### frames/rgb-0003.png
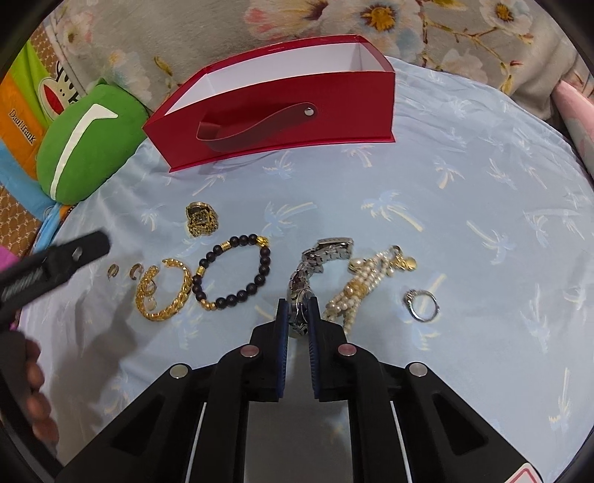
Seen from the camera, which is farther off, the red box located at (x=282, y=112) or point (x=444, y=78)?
Point (x=444, y=78)
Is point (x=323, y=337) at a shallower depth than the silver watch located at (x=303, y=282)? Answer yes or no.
Yes
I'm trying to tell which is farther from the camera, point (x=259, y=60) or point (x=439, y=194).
Point (x=259, y=60)
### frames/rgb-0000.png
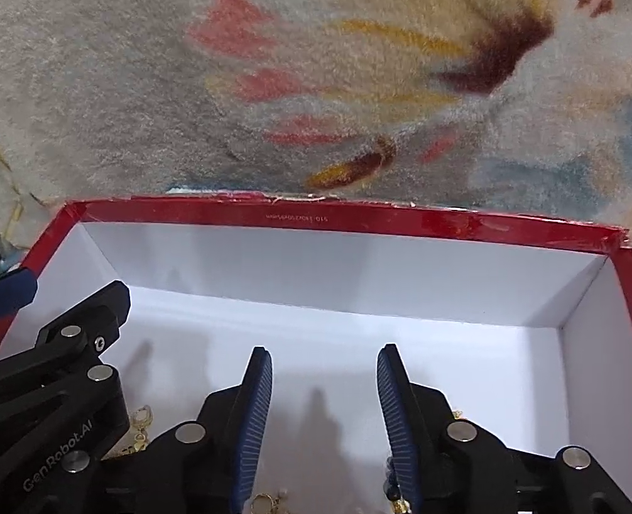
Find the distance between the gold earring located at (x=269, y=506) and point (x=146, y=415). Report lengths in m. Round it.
0.10 metres
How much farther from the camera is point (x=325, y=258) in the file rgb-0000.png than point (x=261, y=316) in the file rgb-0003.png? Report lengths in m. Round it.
0.06 metres
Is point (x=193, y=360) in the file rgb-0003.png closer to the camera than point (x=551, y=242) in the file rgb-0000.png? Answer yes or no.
Yes
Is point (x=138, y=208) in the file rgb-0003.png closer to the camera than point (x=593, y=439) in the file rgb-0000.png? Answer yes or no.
No
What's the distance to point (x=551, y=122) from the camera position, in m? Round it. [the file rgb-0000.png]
0.16 metres
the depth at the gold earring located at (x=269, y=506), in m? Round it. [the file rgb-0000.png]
0.17 metres
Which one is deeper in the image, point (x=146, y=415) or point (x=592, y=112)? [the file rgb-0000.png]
Point (x=146, y=415)
